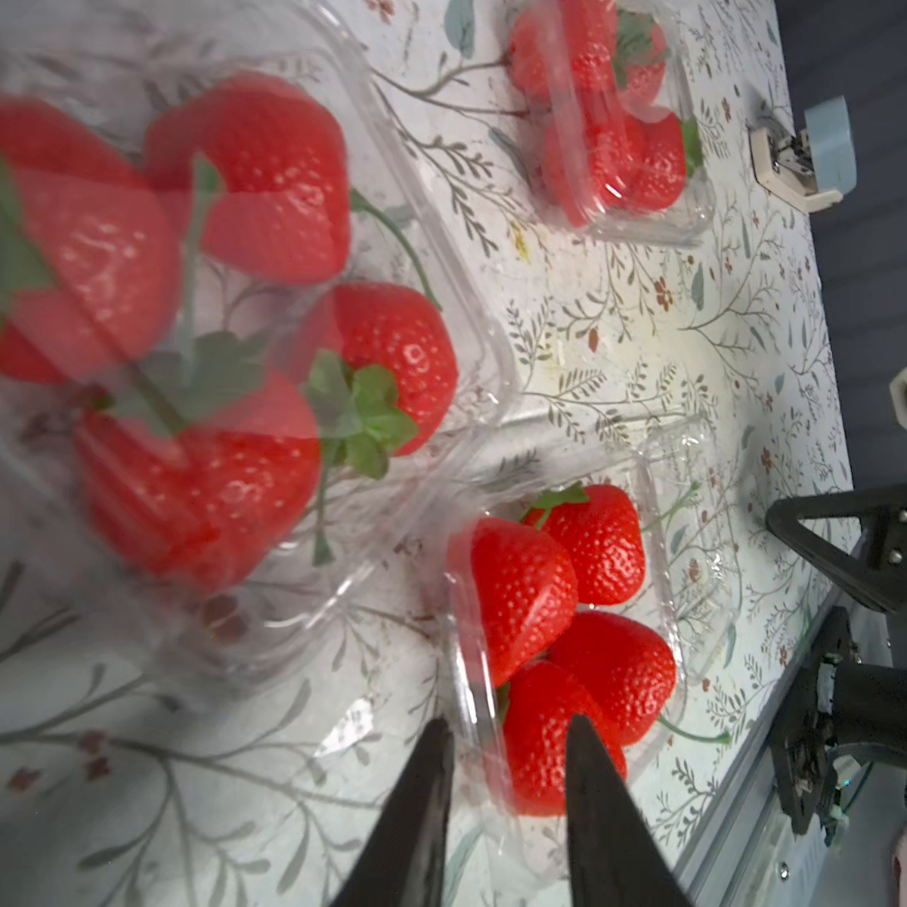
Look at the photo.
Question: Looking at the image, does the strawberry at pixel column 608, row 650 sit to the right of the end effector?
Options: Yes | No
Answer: Yes

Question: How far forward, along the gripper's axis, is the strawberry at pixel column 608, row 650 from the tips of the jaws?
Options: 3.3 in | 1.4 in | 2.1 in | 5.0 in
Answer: 2.1 in

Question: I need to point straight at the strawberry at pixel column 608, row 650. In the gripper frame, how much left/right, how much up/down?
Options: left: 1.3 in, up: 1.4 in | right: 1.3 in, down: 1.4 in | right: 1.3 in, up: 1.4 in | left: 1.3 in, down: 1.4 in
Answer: right: 1.3 in, down: 1.4 in

